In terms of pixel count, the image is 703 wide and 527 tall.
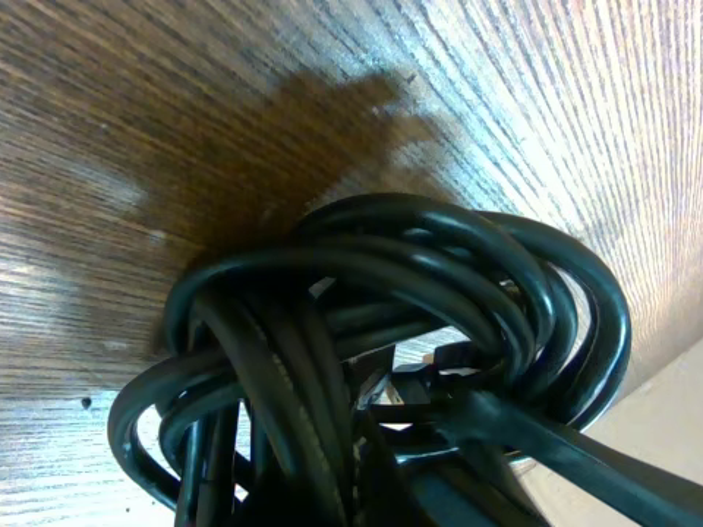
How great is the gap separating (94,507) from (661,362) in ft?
2.463

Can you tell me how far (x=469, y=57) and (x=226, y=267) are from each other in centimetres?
6.0

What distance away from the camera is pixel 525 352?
0.097m

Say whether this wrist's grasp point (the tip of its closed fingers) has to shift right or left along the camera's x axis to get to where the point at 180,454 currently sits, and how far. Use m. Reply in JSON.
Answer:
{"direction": "left", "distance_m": 0.031}

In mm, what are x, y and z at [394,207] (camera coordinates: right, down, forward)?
(8, -10, 86)

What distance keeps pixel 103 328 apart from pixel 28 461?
0.045 metres

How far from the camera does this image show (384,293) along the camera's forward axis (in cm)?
8.5

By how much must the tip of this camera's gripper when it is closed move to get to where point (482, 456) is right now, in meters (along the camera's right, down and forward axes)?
(0.034, 0.011, 0.015)

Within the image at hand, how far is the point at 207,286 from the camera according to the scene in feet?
0.280

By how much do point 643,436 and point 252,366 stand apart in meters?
0.890

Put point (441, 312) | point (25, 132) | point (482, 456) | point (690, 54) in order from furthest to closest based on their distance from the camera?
point (690, 54), point (482, 456), point (441, 312), point (25, 132)

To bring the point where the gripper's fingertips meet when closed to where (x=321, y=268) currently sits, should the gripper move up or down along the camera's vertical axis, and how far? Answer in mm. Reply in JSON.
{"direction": "up", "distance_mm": 33}

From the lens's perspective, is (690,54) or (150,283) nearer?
(150,283)

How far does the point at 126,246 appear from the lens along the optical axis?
79mm

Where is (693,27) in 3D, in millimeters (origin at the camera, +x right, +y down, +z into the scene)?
(88, -61, 123)

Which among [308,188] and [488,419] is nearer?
[308,188]

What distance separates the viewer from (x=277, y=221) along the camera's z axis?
9.3cm

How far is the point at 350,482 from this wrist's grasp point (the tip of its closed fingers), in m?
0.024

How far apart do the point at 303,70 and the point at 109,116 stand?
1.16 inches

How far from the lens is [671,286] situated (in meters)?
0.336

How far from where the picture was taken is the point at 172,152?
2.81 inches

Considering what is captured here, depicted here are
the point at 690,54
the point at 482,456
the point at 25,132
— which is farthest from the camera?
the point at 690,54

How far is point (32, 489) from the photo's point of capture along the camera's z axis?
0.370ft

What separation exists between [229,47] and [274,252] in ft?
0.111

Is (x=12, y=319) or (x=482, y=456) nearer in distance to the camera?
(x=12, y=319)

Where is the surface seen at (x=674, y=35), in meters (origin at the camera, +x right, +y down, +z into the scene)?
(0.082, -0.058, 0.121)

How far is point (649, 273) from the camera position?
0.278 metres
